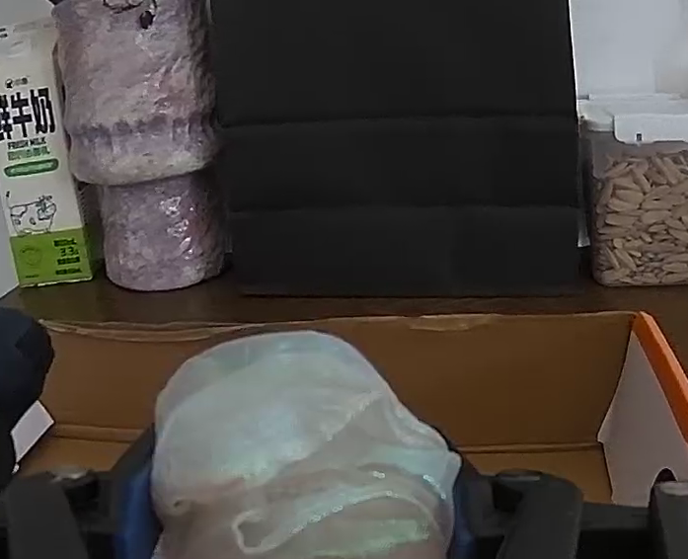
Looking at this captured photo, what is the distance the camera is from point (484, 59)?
0.462m

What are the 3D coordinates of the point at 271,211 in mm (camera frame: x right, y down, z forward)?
(-52, -49, 530)

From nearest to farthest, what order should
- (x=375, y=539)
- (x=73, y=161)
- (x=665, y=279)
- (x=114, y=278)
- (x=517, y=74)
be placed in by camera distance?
(x=375, y=539) → (x=517, y=74) → (x=665, y=279) → (x=73, y=161) → (x=114, y=278)

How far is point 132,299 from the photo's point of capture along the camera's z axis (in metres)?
0.572

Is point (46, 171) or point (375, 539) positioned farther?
point (46, 171)

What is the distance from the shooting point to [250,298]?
21.67 inches

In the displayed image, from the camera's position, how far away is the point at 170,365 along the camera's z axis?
0.348 meters

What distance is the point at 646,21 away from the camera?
52.9cm

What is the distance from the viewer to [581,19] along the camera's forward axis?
1.769 feet

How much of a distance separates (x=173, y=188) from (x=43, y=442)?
0.252 meters

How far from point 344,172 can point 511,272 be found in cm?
13.7

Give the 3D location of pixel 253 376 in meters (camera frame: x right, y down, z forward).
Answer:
(-0.015, 0.016, 0.122)

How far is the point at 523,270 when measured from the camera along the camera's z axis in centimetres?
50.5

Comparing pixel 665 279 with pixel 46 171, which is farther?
pixel 46 171

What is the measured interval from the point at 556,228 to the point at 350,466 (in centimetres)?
41.3

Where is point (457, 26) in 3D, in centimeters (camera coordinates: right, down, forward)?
(7.6, -16.6, 46.0)

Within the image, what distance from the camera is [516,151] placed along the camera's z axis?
477 millimetres

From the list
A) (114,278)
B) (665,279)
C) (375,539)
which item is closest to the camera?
(375,539)

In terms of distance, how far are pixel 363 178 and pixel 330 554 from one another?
1.393ft

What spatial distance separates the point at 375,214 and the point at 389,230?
0.015 meters

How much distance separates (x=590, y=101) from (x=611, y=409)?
29.7cm

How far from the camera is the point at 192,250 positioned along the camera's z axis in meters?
0.582

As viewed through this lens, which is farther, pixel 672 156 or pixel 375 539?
pixel 672 156
